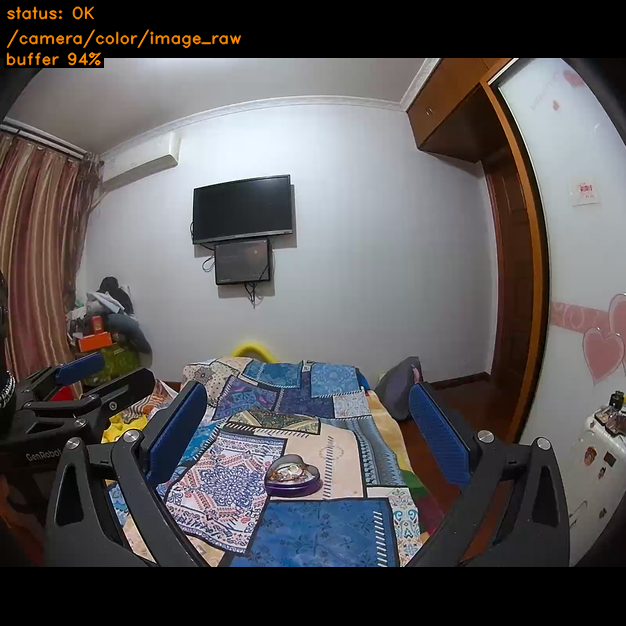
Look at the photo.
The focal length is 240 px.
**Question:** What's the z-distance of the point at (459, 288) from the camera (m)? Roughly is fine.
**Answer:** 1.7 m

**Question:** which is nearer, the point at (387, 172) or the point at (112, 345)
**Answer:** the point at (112, 345)

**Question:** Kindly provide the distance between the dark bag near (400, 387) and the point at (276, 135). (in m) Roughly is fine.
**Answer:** 2.1 m

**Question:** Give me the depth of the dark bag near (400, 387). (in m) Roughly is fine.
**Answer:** 1.5 m

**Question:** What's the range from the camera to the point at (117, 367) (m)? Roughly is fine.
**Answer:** 1.3 m

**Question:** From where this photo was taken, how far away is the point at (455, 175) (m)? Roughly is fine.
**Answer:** 1.6 m

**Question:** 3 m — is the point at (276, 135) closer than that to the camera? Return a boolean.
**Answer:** true

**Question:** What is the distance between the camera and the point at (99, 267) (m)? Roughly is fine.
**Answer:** 1.6 m

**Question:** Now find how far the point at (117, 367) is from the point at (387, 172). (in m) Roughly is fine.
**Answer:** 2.5 m

